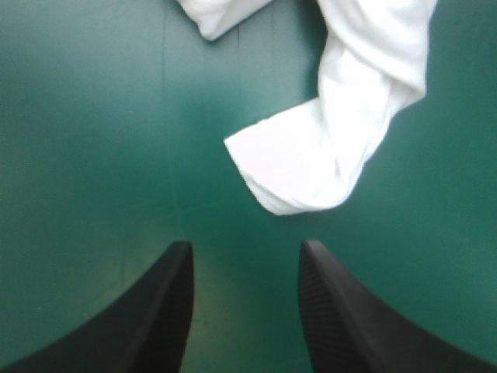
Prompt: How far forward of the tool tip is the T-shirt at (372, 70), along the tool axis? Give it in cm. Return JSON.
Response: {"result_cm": 5.5}

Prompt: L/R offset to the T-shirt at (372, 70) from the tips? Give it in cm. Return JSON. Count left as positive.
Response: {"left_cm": -4.9}

